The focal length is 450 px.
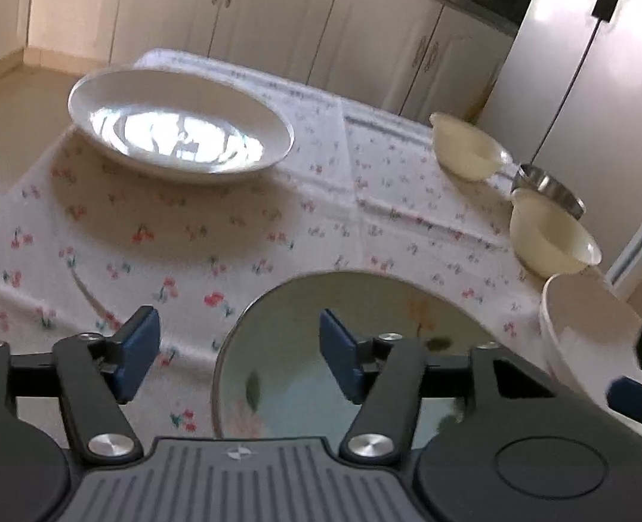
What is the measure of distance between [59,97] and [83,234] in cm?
145.1

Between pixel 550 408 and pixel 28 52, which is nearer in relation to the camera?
pixel 550 408

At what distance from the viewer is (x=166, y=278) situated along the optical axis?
242 mm

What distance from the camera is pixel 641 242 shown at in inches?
20.36

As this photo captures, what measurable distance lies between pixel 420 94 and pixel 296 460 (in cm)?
169.1

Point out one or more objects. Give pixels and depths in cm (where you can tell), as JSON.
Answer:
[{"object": "large white plate", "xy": [179, 130], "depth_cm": 35.8}, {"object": "pale green floral plate", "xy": [298, 363]}, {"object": "steel bowl", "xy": [549, 187]}, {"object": "cherry-print tablecloth", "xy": [209, 237], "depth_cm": 28.2}]

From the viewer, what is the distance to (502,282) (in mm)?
369

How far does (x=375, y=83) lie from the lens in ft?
5.15

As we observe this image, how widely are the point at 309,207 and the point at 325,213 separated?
0.01m

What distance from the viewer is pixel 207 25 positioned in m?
1.42

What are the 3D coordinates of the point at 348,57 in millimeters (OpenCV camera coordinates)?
(110, -705, 1511)

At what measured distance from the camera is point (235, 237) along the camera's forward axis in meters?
0.29

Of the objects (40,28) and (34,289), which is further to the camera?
(40,28)

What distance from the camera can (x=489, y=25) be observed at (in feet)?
4.67

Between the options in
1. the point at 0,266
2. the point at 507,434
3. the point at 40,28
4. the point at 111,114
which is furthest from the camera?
the point at 40,28

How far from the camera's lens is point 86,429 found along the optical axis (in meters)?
0.07

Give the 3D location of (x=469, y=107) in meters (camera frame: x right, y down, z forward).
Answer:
(0.569, -0.560, 1.607)

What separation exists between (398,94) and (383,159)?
1260 mm
